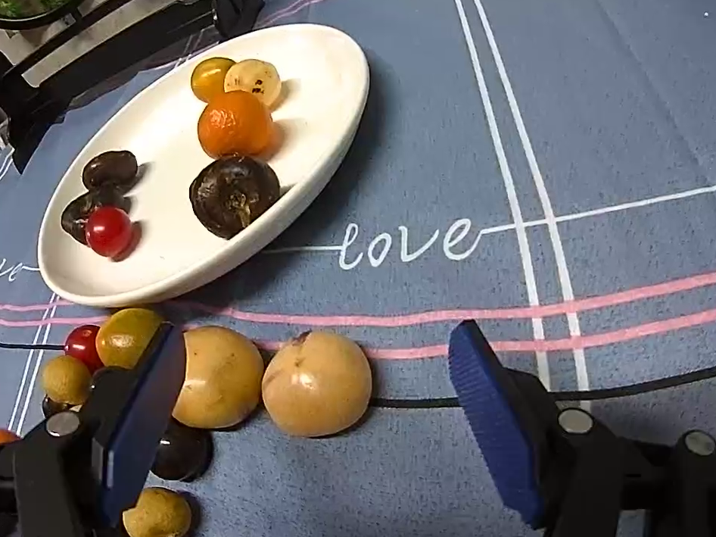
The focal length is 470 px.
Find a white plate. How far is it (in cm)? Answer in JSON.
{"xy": [319, 55], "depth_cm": 31.3}
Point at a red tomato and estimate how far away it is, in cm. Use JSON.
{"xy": [109, 229], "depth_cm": 26.8}
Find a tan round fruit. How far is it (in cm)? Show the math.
Position in the image: (319, 379)
Edges: (262, 384), (372, 384)
Span in pixels = 372 − 262 = 110 px
True span ≈ 3.9 cm
Distance from the camera = focal length × true span / span in pixels = 470 × 3.9 / 110 = 16.7 cm
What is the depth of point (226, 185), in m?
0.22
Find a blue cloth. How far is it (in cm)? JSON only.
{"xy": [601, 126], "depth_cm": 18.5}
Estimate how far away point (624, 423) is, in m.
0.11
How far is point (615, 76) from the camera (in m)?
0.20
